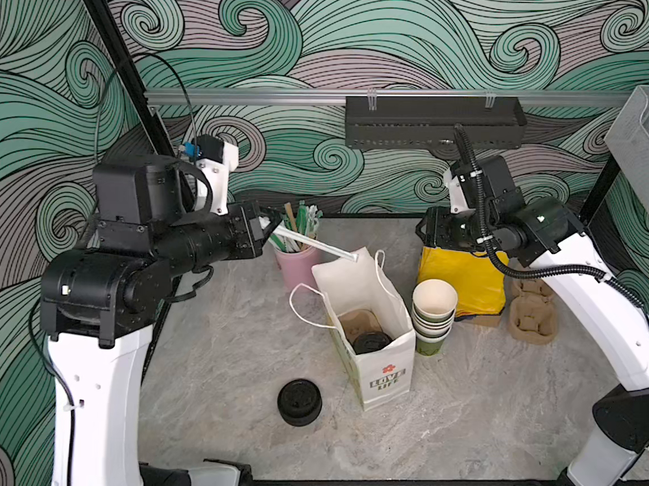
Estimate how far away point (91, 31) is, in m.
0.82
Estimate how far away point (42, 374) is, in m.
0.70
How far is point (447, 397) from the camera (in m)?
0.89
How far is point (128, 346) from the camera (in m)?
0.35
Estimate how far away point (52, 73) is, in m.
0.72
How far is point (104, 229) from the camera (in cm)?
37.3
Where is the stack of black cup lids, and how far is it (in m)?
(300, 401), 0.834 m
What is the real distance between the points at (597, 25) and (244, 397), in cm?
109.0
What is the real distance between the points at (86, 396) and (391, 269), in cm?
83.2
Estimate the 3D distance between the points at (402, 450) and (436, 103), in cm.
76.1
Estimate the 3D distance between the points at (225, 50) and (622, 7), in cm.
83.0
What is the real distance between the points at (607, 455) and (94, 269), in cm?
64.6
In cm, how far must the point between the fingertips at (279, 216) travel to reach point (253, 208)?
9.8
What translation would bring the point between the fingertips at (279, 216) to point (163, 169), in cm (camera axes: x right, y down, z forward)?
-6.4, -2.9, -18.9
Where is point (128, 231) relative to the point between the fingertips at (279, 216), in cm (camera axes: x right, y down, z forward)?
-9.1, 3.0, -19.9
